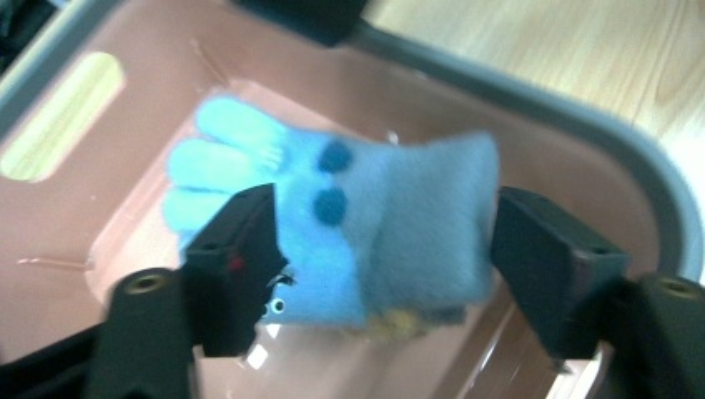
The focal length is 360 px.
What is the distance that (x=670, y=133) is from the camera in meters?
0.178

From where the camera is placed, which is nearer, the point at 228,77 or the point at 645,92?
the point at 645,92

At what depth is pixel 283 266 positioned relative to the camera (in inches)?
4.93

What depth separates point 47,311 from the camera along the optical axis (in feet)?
0.613

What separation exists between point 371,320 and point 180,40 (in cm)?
20.3

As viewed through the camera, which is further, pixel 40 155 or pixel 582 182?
pixel 40 155

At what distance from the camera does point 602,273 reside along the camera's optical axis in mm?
65

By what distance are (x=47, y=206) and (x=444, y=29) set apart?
0.262 meters

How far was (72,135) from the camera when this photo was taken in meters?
0.203

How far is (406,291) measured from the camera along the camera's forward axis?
0.117m

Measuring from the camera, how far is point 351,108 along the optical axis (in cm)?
19.4

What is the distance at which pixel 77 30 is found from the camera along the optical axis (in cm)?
18.2

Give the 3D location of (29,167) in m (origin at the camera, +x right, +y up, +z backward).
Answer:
(-0.176, 0.018, -0.195)

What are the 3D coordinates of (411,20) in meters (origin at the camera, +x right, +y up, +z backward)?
(0.039, 0.119, -0.238)

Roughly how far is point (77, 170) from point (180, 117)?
0.070 metres

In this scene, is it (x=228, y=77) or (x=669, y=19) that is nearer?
(x=669, y=19)

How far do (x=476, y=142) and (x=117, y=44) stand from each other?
0.199 m

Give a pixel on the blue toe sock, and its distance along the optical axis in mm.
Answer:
(358, 225), 128 mm
